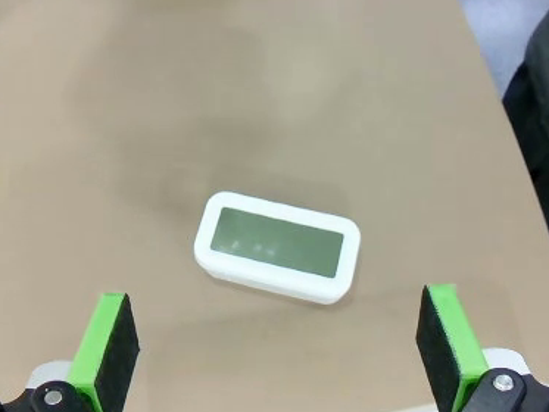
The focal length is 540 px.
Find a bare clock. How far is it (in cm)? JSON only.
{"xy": [278, 246], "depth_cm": 44.3}
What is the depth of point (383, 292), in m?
0.47
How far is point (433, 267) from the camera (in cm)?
47.5
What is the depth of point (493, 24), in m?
1.76
